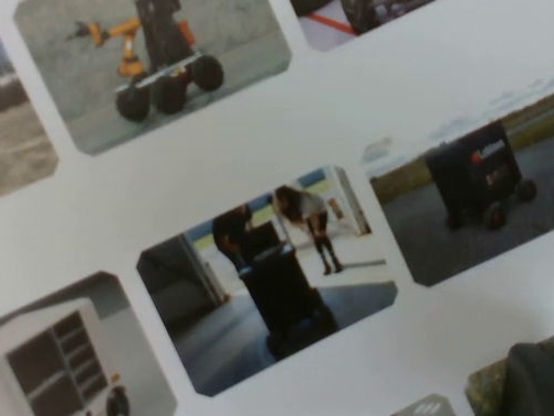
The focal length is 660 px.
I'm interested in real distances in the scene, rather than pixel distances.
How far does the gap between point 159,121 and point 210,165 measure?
1.2 cm

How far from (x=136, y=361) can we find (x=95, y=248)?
0.021 metres

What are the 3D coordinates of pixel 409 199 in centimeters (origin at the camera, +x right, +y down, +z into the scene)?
(2.4, -0.2, 12.2)

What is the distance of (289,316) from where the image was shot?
0.120 m

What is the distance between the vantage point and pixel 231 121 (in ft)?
0.391

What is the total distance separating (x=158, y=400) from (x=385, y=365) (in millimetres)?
41

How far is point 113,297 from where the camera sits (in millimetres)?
118

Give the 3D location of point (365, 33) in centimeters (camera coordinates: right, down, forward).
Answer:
(1.6, -3.2, 12.3)

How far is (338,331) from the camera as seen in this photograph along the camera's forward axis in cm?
12.0

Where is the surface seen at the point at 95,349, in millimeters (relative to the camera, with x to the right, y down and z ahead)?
(-32, 25, 117)

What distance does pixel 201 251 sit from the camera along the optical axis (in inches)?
4.69

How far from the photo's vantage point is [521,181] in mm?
125

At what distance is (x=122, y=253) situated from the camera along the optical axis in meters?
0.118

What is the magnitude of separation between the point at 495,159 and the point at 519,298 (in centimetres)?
2.7

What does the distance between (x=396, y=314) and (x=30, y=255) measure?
65 millimetres

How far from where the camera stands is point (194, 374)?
0.389 feet

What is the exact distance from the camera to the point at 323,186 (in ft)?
0.394

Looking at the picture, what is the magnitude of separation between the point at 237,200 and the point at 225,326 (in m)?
0.023
